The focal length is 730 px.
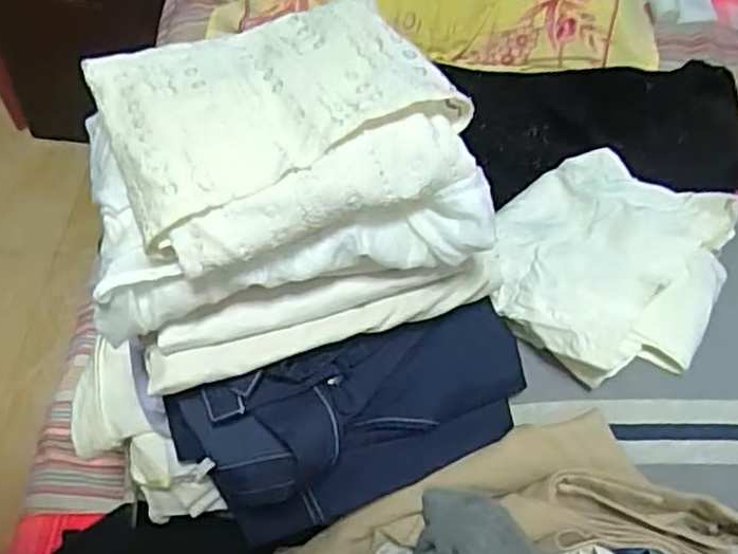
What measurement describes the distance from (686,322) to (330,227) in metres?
0.313

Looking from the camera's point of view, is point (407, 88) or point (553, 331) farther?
point (553, 331)

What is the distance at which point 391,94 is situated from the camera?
1.350 ft

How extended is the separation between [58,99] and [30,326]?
0.515 meters

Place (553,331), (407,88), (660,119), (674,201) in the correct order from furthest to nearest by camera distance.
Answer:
(660,119) > (674,201) > (553,331) > (407,88)

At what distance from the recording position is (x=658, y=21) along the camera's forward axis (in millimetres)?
1231

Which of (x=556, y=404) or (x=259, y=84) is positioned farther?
(x=556, y=404)

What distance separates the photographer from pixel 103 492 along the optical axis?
2.474ft

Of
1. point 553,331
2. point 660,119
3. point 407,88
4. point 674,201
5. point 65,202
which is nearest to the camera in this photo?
point 407,88

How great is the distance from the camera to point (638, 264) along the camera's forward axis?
0.553 m

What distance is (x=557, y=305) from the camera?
0.540 metres

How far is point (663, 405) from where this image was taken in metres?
0.563

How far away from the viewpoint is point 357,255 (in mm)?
442

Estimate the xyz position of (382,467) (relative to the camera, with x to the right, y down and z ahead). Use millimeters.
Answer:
(10, 137, 522)

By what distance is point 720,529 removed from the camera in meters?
0.540

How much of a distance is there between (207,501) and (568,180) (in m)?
0.403

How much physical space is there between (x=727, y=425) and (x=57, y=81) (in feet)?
4.844

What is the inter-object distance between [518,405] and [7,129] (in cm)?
159.3

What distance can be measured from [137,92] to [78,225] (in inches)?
44.96

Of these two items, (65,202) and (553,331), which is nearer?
(553,331)

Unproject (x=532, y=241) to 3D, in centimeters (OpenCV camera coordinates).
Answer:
(13.3, -2.9, 59.0)

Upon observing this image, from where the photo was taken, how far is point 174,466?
531 millimetres

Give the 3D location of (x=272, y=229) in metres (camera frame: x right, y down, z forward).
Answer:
(-0.053, -0.026, 0.400)
